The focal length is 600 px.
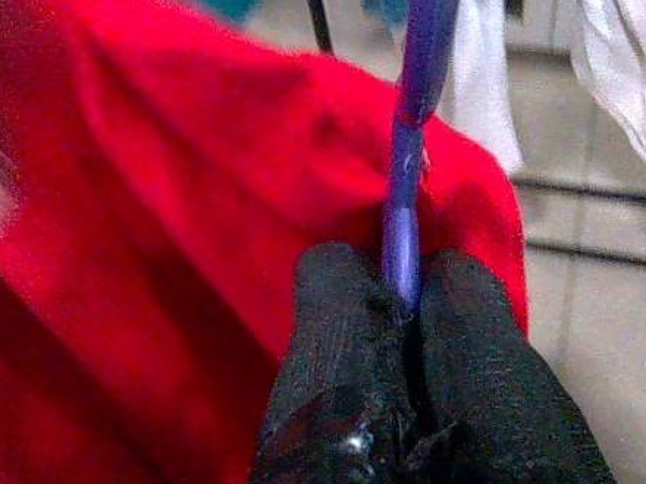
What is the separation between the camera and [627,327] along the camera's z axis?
84.4 centimetres

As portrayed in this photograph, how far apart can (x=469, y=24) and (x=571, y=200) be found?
0.472m

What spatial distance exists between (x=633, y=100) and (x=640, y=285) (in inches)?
12.82

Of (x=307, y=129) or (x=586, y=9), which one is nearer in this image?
(x=307, y=129)

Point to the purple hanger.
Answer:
(425,60)

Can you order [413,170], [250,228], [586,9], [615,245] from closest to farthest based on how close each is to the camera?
1. [413,170]
2. [250,228]
3. [586,9]
4. [615,245]

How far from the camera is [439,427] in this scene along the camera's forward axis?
63 millimetres

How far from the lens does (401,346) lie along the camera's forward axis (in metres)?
0.074

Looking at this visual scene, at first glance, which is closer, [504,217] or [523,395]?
[523,395]

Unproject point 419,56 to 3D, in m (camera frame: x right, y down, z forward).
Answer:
(0.012, -0.022, 0.070)

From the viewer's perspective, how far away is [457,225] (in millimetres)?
97

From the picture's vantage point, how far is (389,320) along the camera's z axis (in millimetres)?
72

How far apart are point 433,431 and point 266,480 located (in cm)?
1.8

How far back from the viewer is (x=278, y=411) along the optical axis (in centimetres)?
6.3

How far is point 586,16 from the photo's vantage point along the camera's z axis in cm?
66.2

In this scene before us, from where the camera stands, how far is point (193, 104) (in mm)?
112

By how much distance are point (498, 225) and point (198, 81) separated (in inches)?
2.36

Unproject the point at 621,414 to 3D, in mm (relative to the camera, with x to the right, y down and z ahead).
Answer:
(400, 231, 786)
